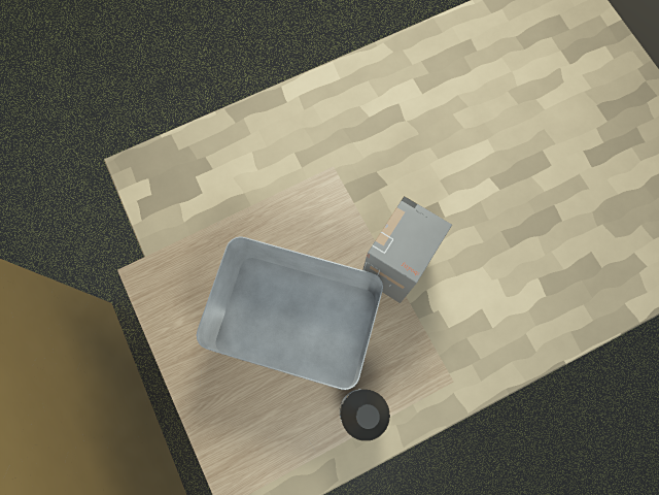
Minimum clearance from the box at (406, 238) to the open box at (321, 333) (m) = 0.01
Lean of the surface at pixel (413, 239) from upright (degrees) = 90
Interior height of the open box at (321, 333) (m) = 0.13
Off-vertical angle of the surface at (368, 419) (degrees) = 90
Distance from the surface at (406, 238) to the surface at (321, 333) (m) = 0.24
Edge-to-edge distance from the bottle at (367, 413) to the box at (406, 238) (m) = 0.15
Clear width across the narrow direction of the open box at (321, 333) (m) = 0.17
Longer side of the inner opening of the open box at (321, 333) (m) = 0.24
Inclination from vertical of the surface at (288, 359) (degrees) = 90
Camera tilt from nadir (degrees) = 15
